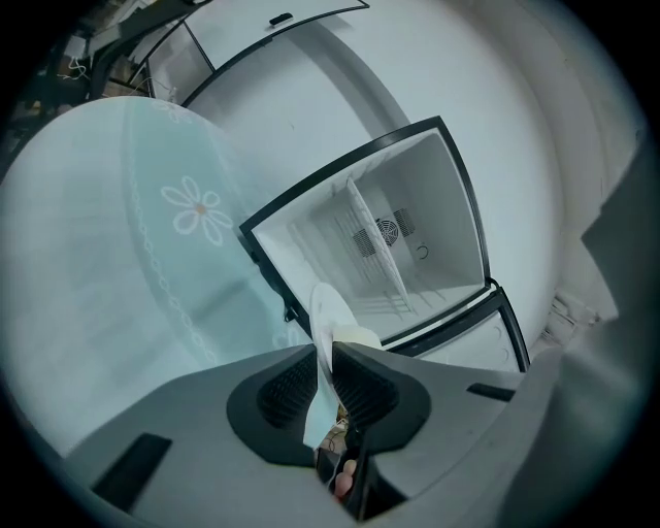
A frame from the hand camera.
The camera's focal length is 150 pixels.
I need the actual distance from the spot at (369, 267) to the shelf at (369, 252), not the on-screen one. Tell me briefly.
About 51 mm.
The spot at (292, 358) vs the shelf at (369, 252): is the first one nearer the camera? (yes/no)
yes
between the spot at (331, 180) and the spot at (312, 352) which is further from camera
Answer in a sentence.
The more distant is the spot at (331, 180).
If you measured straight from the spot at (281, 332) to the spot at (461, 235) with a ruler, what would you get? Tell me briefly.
About 442 mm.
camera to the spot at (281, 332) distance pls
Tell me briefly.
281 mm from the camera.
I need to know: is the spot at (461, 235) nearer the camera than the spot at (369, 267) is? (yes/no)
yes
